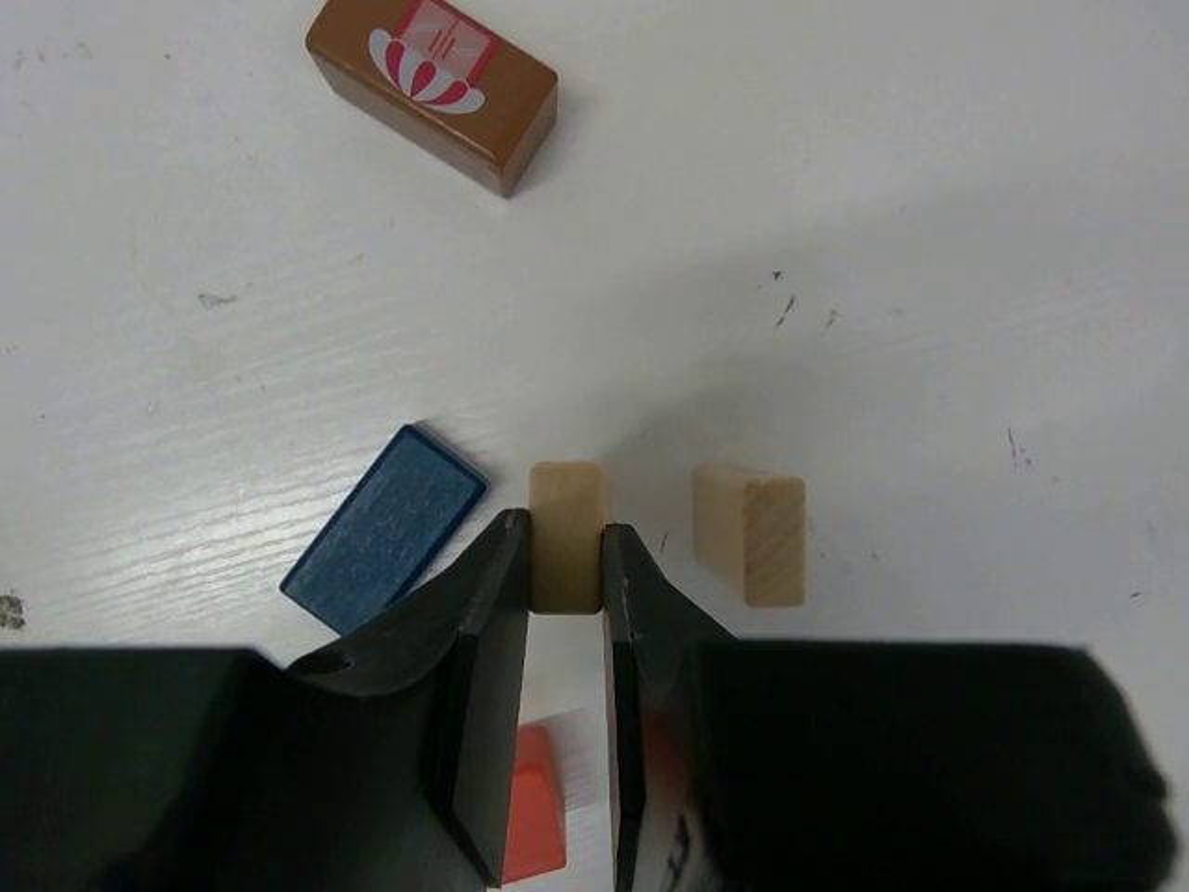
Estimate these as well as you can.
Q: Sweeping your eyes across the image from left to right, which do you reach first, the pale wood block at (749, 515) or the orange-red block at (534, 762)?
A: the orange-red block
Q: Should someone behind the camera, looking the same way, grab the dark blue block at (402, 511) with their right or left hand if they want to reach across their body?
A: right
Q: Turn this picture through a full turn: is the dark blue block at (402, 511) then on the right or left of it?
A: left
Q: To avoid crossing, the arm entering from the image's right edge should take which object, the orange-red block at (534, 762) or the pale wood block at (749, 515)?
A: the pale wood block
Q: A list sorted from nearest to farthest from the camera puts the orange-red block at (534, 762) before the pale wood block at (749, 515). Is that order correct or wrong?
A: correct
